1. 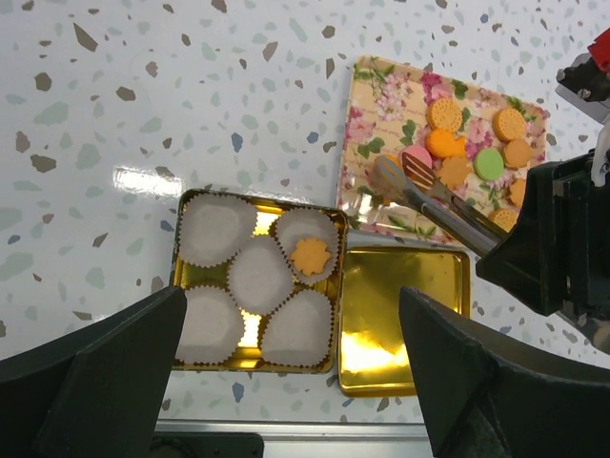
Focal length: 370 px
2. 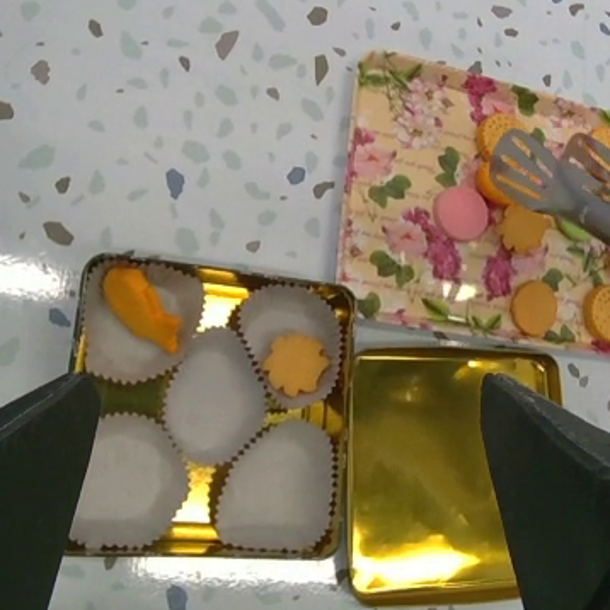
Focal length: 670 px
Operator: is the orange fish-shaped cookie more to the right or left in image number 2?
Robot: Left
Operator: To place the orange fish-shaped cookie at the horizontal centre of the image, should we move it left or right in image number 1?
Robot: Left
